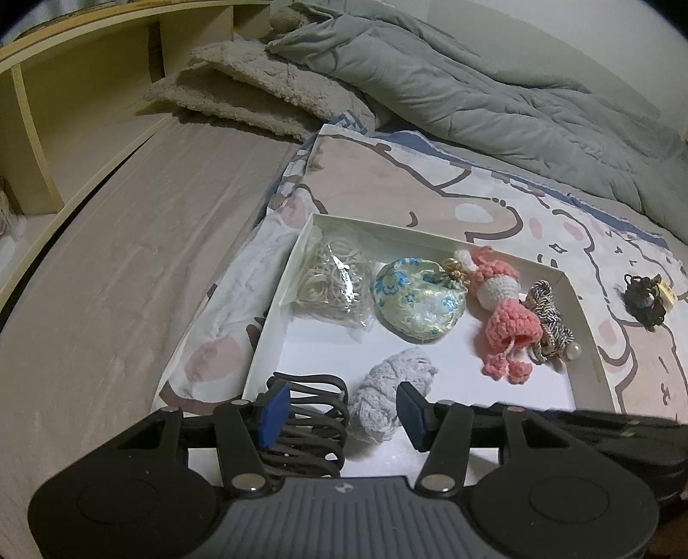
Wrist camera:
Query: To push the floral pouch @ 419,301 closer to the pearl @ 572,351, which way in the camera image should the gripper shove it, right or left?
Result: right
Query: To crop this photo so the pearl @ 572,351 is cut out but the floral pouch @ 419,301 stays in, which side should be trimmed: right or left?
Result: right
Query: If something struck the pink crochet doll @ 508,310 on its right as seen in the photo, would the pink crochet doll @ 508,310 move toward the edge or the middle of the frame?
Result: the middle
